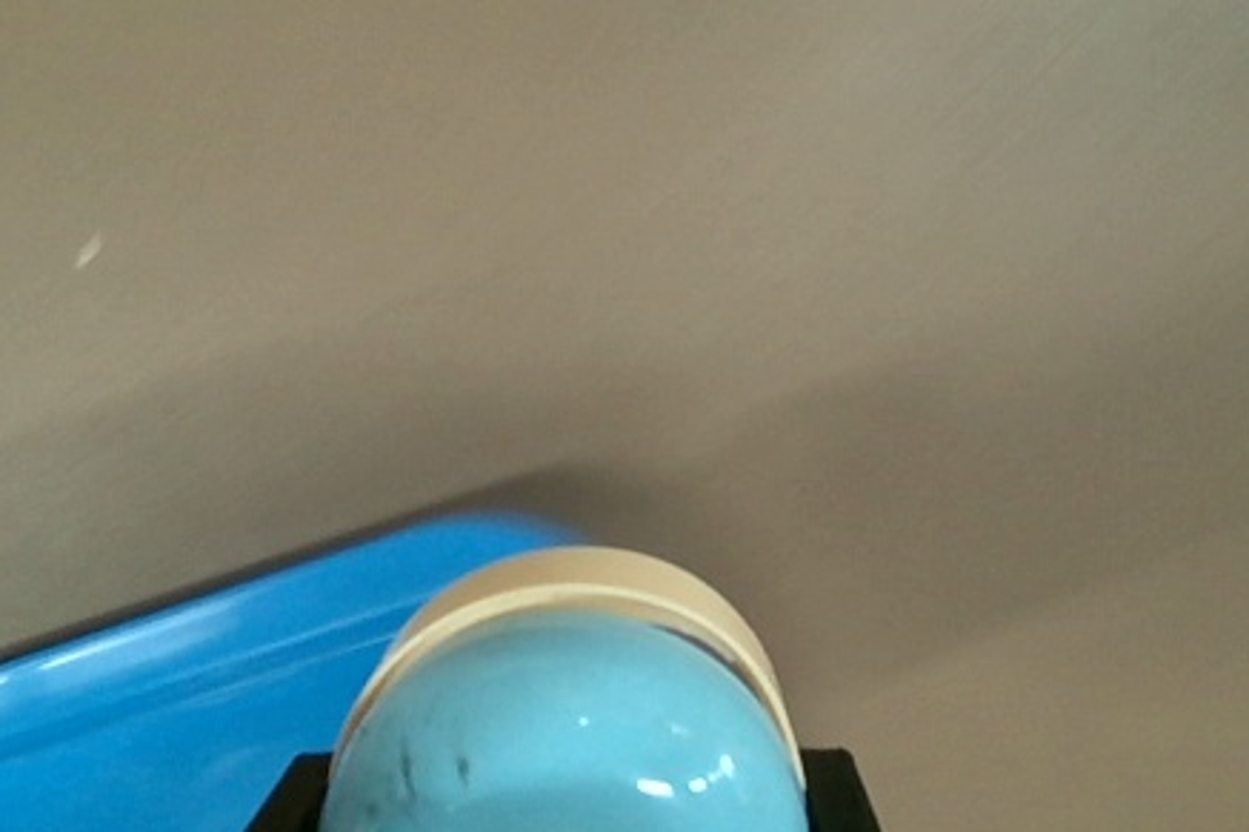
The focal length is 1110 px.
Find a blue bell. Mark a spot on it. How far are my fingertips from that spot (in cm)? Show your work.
Where the fingertips would meet: pixel (570, 796), depth: about 16.4 cm
Blue bell: pixel (570, 821), depth: about 11.2 cm
Forward = object depth - fingertip depth = 11.2 - 16.4 = -5.2 cm
Right of the fingertips: about 0.3 cm
Down from the fingertips: about -1.6 cm
Distance = sqrt(forward^2 + right^2 + down^2) = sqrt((-5.2)^2 + 0.3^2 + (-1.6)^2) = 5.4 cm
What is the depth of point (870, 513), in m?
0.246
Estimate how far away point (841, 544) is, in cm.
24.7
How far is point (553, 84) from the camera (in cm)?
23.6
